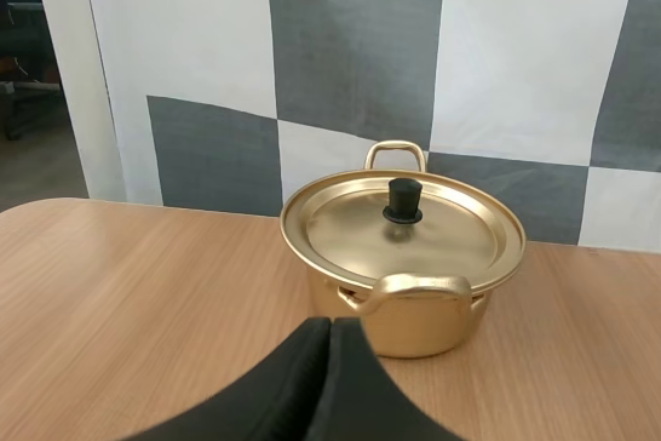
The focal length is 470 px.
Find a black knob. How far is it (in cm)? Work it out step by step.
Pixel: (402, 211)
Edge pixels: (402, 178), (402, 223)
Apparent size = 223 − 178 = 45 px
True size ≈ 3.1 cm
Distance = focal length × true size / apparent size = 470 × 3.1 / 45 = 32.4 cm
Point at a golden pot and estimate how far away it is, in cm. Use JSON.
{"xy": [420, 302], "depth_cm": 27.1}
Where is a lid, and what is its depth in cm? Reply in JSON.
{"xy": [356, 224], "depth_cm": 32.5}
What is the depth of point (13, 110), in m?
2.45
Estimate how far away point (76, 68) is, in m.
0.47
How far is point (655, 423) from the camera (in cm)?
28.2
